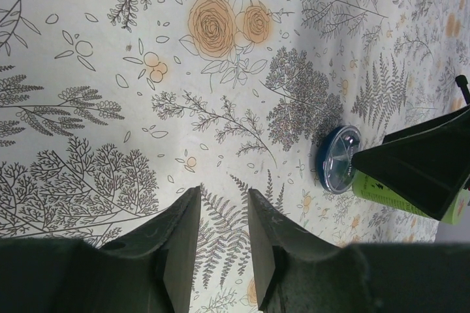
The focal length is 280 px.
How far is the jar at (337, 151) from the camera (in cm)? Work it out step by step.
True size ~ 7.2 cm
Endpoints: (330, 191), (342, 125)
Apparent size = sqrt((342 - 330)**2 + (191 - 125)**2) = 67 px
Distance = focal length * true size / apparent size = 280 * 7.2 / 67 = 30.1 cm
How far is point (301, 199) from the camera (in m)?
0.293
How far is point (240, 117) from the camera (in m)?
0.219
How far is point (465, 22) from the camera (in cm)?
51.5
